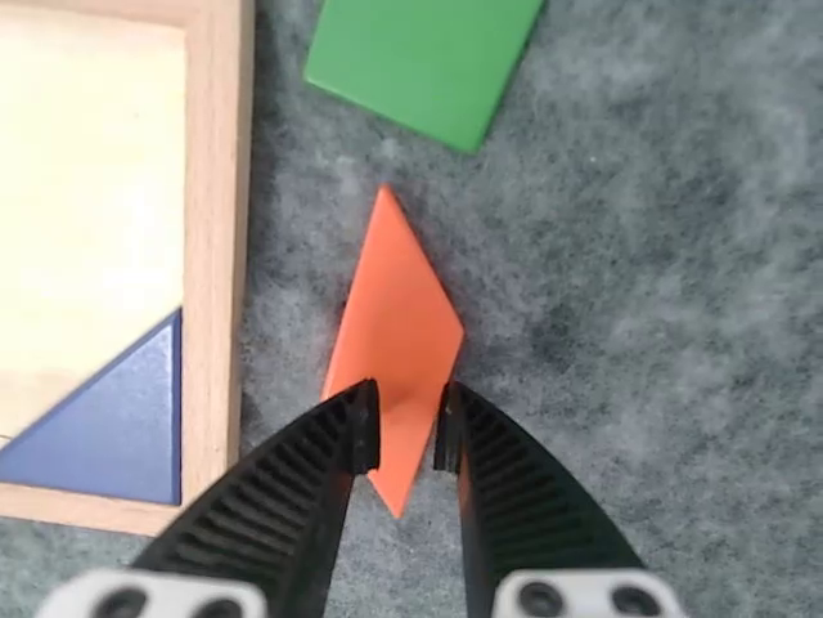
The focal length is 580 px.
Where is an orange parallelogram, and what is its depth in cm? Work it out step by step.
Pixel: (397, 301)
Edge pixels: (337, 336), (452, 369)
Size in the image = sqrt((452 - 337)**2 + (369 - 336)**2) = 120 px
True size ~ 2.6 cm
Distance = focal length * true size / size in the image = 580 * 2.6 / 120 = 12.6 cm
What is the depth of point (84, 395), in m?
0.13
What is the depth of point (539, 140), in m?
0.12
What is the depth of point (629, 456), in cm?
14.3
